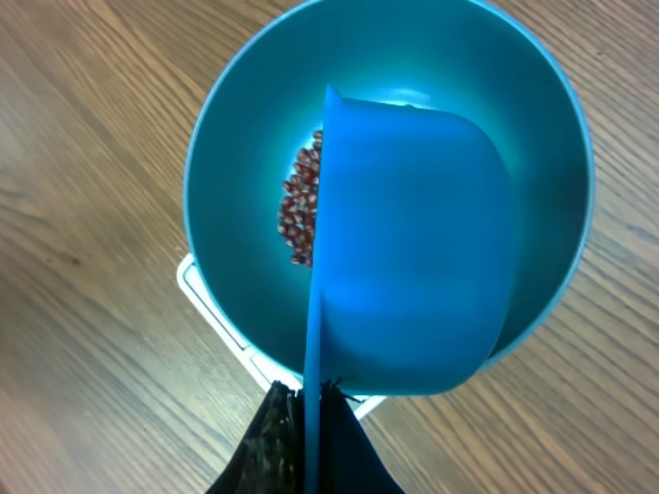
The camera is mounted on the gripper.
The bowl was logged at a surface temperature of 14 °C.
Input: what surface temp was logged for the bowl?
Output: The bowl was logged at 14 °C.
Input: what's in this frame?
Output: A blue scoop held over a teal bowl with small dark red pieces in it, on a wood-grain surface with a white object partly under the bowl.
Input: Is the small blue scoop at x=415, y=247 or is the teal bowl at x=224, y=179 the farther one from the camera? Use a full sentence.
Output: In this photo, of the small blue scoop at x=415, y=247 and the teal bowl at x=224, y=179, the more distant one is the teal bowl.
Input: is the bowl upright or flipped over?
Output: upright
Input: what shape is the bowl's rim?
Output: The rim is round.
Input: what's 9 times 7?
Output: 63
